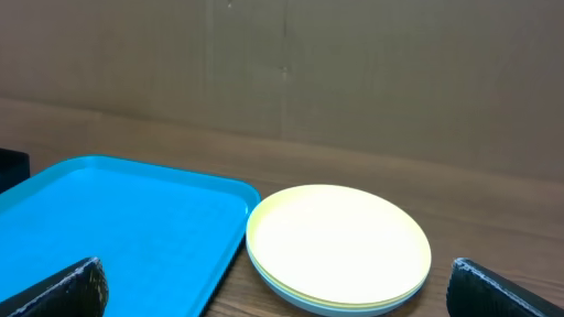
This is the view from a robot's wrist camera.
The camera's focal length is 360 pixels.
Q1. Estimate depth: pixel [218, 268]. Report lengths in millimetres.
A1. 355

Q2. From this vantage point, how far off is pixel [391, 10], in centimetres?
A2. 53.1

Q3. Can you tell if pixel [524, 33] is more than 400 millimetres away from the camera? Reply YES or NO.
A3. YES.

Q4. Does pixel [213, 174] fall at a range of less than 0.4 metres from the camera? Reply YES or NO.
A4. NO.

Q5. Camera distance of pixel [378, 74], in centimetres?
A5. 57.3

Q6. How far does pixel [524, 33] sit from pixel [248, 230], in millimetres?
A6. 471

